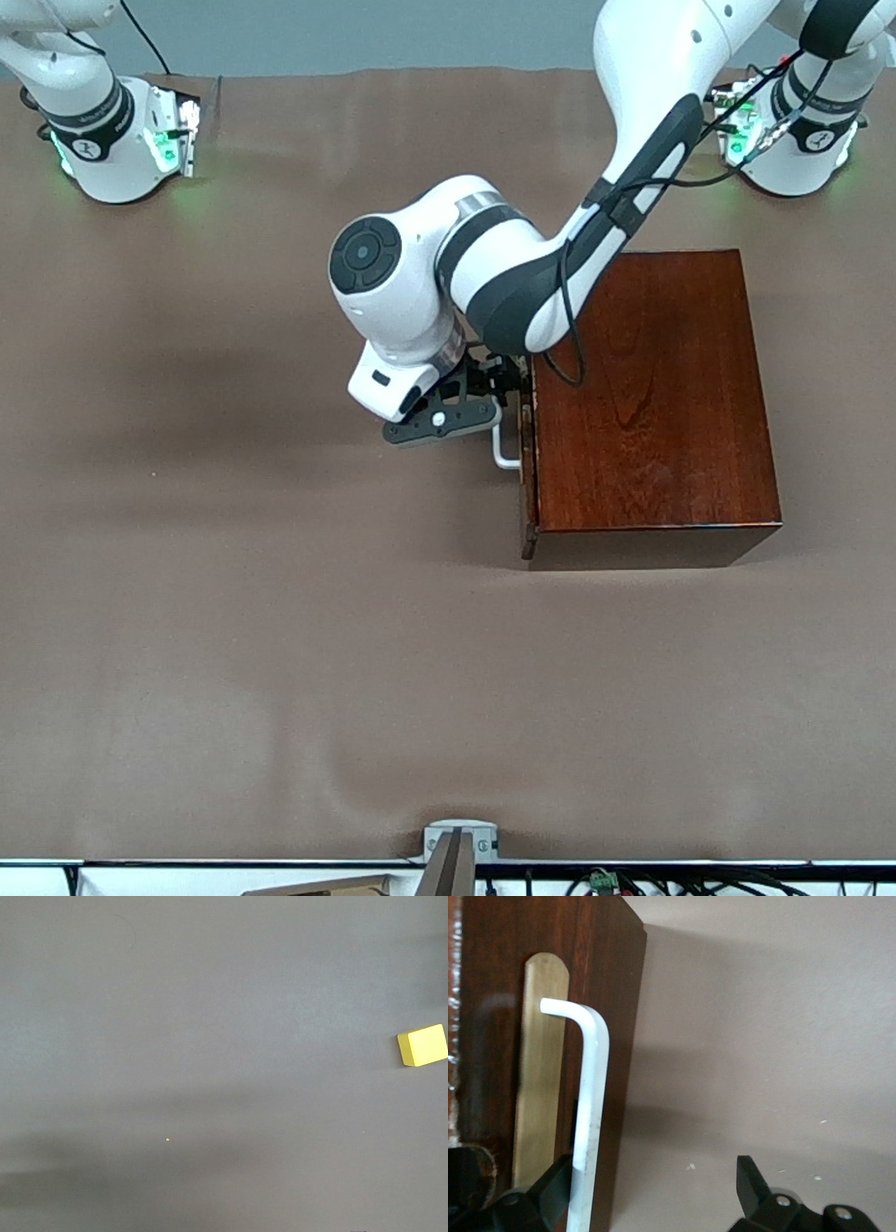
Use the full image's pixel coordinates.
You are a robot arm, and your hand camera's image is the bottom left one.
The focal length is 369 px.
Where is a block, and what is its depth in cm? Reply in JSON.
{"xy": [422, 1047], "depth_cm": 51.5}
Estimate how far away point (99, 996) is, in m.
0.559
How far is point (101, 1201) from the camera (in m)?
0.608
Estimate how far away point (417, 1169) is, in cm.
58.7
